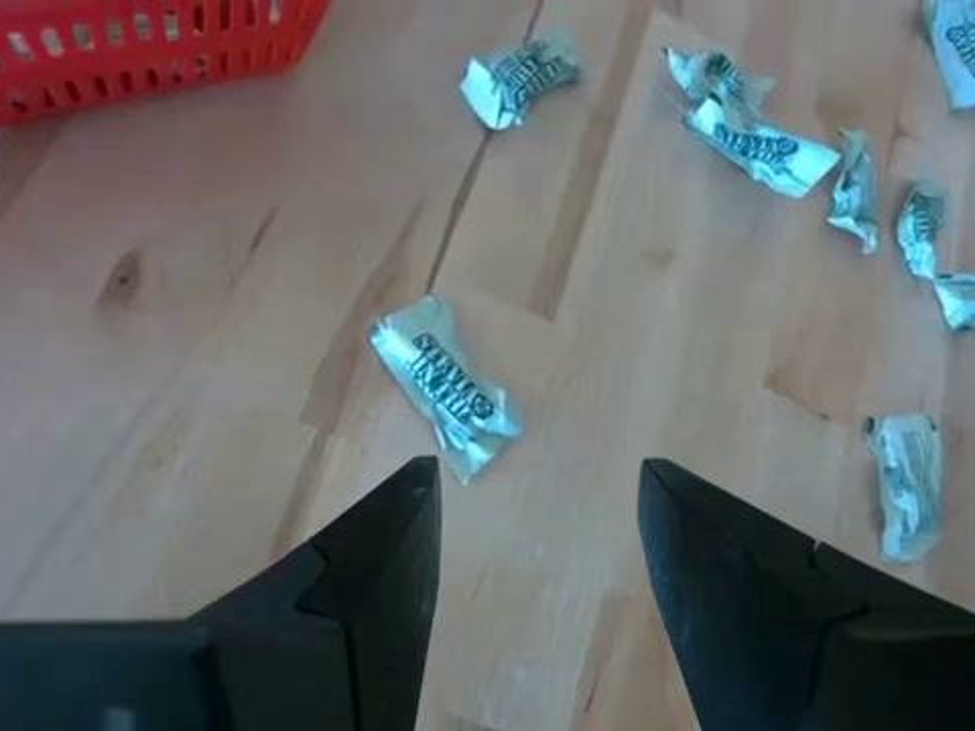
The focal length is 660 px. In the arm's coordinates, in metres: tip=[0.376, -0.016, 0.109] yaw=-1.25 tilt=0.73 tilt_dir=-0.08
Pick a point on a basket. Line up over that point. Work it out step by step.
Basket: pixel (1, 61)
Spot straight below the gripper: (408, 531)
Error right in the picture ≈ -0.114 m
Error up in the picture ≈ 0.103 m
Picture right, in the arm's axes = (cos(yaw), sin(yaw)) = (cos(-1.25), sin(-1.25)) = (0.315, -0.949)
Picture up, in the arm's axes = (-sin(yaw), cos(yaw)) = (0.949, 0.315)
Move = error right × picture right + error up × picture up = -0.114 × (0.315, -0.949) + 0.103 × (0.949, 0.315) = (0.062, 0.141) m
Target = tip + move = (0.376, -0.016) + (0.062, 0.141) = (0.438, 0.125) m
Length of the move = √(0.062² + 0.141²) = 0.154 m
Lined up already (within 0.02 m)? 0.154 ≥ 0.02, so no
